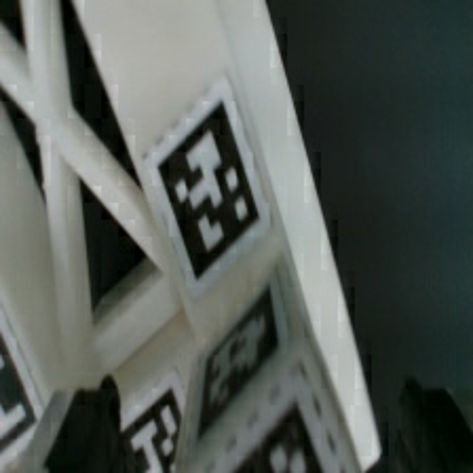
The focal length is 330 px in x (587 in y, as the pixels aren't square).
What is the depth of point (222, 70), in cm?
8.4
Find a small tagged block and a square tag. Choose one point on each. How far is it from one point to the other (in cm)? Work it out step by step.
Small tagged block: pixel (262, 398), depth ≈ 6.1 cm
Square tag: pixel (203, 176), depth ≈ 8.7 cm
Gap across the image ≈ 2.9 cm
Depth gap = 8.7 − 6.1 = 2.6 cm
Total distance = √(gap across the image² + depth gap²) = √(2.9² + 2.6²) = 3.9 cm
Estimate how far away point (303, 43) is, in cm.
17.7
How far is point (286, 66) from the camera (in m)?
0.178
